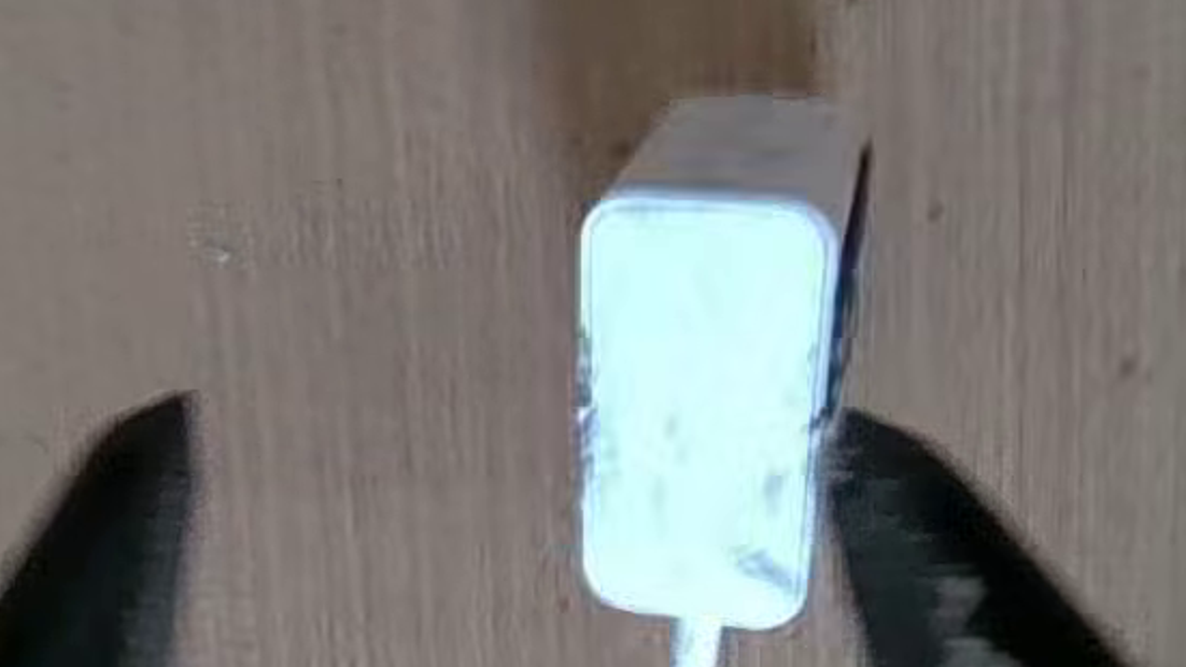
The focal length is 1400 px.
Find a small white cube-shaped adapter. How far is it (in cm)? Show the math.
Position in the image: (713, 226)
Opposite edges: (582, 341), (831, 369)
Size in pixels = √((831 - 582)² + (369 - 341)²) = 251 px
Actual size ≈ 2.7 cm
Distance from the camera = focal length · actual size / size in pixels = 1400 · 2.7 / 251 = 15.1 cm
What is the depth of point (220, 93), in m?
0.233
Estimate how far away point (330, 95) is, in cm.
22.6
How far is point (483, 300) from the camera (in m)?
0.224
